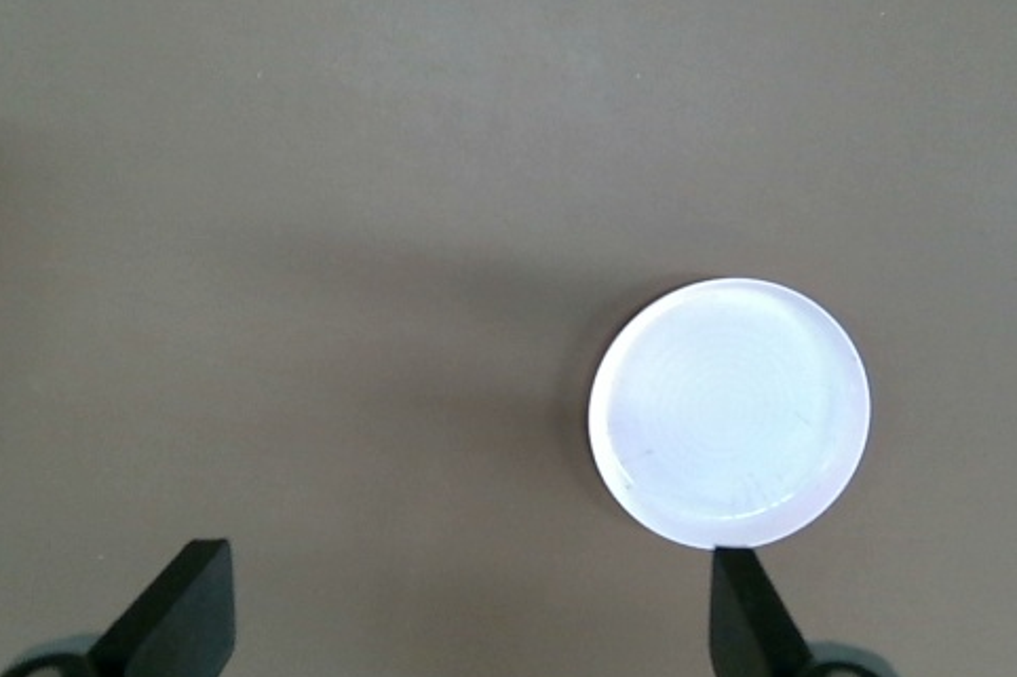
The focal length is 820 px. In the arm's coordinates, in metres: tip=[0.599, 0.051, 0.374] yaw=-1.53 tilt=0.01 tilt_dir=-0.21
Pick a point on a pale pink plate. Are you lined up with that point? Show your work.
Pale pink plate: at (728, 414)
Going straight down, the gripper lands at: (510, 295)
Gap right in the picture ≈ 0.146 m
Gap up in the picture ≈ -0.083 m
Picture right, in the arm's axes = (cos(yaw), sin(yaw)) = (cos(-1.53), sin(-1.53)) = (0.041, -0.999)
Picture up, in the arm's axes = (-sin(yaw), cos(yaw)) = (0.999, 0.041)
Move = gap right · picture right + gap up · picture up = 0.146 · (0.041, -0.999) + (-0.083) · (0.999, 0.041) = (-0.077, -0.149) m
Target = tip + move = (0.599, 0.051) + (-0.077, -0.149) = (0.522, -0.098) m
Distance to move = √((-0.077)² + (-0.149)²) = 0.168 m
Lined up (within 0.02 m)? 0.168 ≥ 0.02, so no
